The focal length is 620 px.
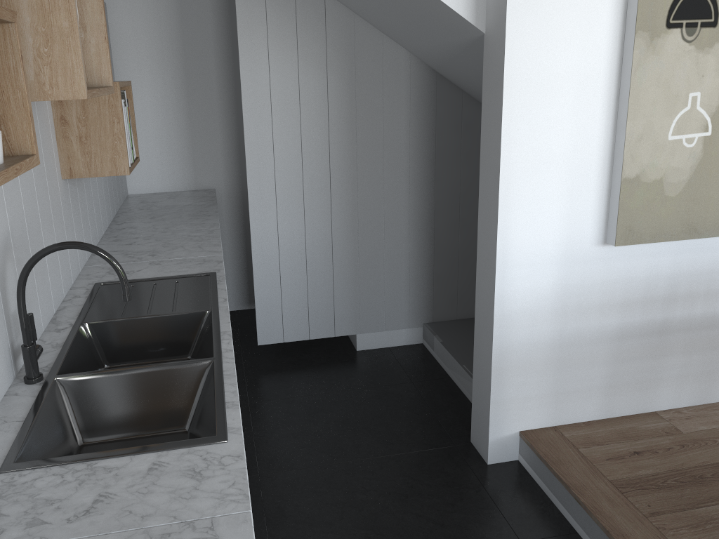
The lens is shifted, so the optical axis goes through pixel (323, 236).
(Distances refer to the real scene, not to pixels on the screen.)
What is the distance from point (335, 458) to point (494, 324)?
35.9 inches

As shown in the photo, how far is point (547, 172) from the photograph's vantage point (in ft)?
7.68

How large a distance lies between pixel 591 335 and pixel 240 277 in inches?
98.1

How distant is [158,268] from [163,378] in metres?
0.92

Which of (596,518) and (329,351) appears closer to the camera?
(596,518)

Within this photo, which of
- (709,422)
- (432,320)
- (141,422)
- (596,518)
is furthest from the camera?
(432,320)

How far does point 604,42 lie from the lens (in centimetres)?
225

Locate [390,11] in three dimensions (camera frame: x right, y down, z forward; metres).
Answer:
(0.30, -1.02, 2.81)

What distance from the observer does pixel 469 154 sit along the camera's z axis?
3.55 metres

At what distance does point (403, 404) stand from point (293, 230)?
110cm

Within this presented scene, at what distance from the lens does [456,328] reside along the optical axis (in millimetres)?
3670

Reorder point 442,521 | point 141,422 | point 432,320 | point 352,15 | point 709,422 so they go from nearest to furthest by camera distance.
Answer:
point 141,422 → point 442,521 → point 709,422 → point 352,15 → point 432,320

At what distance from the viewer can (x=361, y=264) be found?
3595 mm

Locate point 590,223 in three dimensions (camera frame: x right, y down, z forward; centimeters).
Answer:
(105, -5, 243)

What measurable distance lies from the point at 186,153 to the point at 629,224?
2.74 meters

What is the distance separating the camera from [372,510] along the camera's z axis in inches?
93.7

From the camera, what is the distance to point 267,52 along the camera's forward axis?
10.5ft

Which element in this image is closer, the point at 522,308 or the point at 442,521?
the point at 442,521

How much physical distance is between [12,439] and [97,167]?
121cm

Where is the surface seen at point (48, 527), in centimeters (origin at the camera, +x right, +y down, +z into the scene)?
(-48, 51, 108)

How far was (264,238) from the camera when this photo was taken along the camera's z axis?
11.3 feet

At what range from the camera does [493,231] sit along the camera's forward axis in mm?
2400

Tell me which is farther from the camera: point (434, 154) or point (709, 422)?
point (434, 154)
